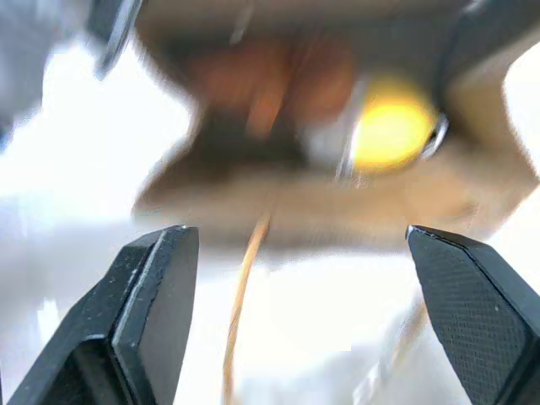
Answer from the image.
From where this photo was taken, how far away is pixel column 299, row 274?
Around 0.177 m

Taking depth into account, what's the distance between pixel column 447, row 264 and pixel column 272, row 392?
Around 0.101 m

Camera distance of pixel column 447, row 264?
Around 0.080 m

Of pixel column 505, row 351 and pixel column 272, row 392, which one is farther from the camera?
Pixel column 272, row 392

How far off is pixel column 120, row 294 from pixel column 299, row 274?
Around 0.125 m

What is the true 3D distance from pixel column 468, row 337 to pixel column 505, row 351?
Around 0.011 m

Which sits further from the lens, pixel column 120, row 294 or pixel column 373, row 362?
Pixel column 373, row 362

